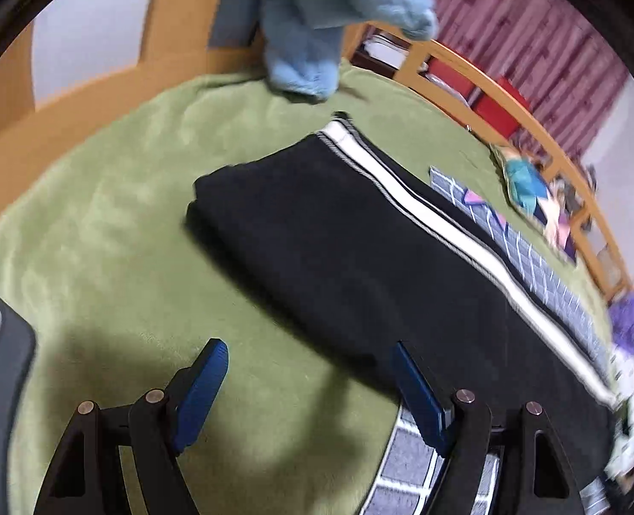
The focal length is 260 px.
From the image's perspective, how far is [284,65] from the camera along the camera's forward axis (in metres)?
0.322

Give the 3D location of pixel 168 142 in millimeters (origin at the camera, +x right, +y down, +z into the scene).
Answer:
(-134, -107, 197)

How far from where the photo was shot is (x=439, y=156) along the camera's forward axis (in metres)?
0.459

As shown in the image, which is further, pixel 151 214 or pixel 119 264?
pixel 151 214

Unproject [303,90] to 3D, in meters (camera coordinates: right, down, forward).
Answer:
(-0.018, -0.248, 0.334)

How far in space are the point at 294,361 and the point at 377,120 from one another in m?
0.452

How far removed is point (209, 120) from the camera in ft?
0.780

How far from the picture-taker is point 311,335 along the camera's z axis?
149 mm

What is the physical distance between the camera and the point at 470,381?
15.1cm

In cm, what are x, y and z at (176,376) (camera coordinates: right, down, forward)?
(-4.9, 4.1, 7.5)

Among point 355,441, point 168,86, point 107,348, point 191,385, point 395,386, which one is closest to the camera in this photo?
point 191,385

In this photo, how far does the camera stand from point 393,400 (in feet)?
0.459

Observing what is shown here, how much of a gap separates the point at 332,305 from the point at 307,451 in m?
0.082

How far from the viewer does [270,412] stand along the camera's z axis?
4.49 inches

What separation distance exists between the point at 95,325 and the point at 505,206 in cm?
70.3

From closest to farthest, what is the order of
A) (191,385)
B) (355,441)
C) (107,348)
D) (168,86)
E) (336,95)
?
(191,385), (107,348), (355,441), (168,86), (336,95)

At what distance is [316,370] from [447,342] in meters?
0.097

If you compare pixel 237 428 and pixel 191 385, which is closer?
pixel 191 385

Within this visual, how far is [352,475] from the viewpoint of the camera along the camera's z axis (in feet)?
0.342

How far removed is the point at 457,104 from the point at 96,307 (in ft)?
3.301

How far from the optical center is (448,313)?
0.584 ft

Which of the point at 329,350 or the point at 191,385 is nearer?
the point at 191,385

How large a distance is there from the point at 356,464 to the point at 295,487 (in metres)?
0.037
